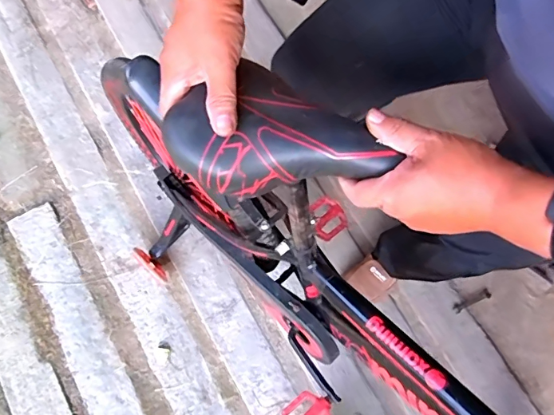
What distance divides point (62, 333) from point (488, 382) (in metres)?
0.988

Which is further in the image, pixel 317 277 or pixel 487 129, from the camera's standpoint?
pixel 487 129

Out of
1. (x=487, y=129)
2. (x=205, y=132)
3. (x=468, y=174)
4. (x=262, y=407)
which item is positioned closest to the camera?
(x=468, y=174)

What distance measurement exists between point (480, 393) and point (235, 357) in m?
0.577

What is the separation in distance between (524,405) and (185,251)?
2.865ft

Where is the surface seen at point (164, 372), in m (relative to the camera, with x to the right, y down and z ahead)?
(-0.251, 0.366, 1.016)

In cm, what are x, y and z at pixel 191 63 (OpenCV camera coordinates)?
(-7.0, -11.7, 37.2)

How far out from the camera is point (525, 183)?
324 millimetres

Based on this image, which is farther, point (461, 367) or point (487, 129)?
point (487, 129)

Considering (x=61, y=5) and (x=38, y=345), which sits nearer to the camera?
(x=38, y=345)

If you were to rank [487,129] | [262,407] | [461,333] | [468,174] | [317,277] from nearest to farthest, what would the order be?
1. [468,174]
2. [317,277]
3. [262,407]
4. [461,333]
5. [487,129]

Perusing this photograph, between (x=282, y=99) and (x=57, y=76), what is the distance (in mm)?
1043

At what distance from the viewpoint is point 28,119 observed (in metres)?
1.201

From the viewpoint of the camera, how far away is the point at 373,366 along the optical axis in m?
0.674

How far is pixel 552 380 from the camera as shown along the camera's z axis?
3.584 ft

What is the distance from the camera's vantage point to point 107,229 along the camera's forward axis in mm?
1115

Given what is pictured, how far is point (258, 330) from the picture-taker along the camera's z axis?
3.511 ft

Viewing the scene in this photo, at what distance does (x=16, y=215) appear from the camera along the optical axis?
110.6 centimetres

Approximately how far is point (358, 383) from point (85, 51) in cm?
112.2

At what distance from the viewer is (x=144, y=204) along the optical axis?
44.46 inches

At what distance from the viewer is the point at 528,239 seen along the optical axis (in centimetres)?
32.9

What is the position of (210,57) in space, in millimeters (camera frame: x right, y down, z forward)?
(-53, -119, 363)

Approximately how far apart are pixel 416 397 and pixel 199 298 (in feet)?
1.960
